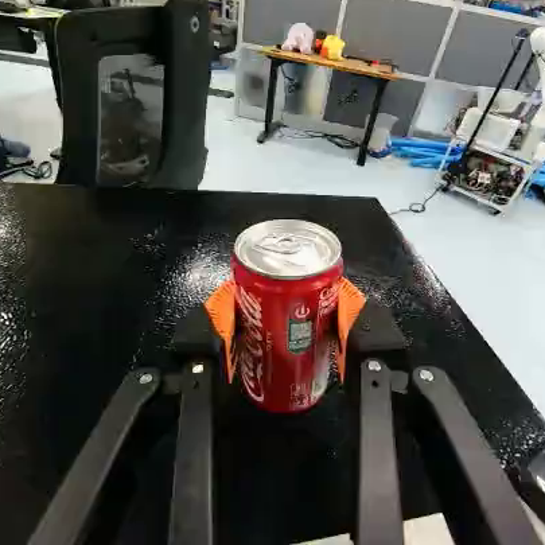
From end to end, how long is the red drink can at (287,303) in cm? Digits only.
10.9

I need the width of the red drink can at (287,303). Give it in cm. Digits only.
4.6

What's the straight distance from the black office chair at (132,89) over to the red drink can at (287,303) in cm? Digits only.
50.7

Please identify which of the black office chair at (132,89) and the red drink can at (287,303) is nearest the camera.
red drink can

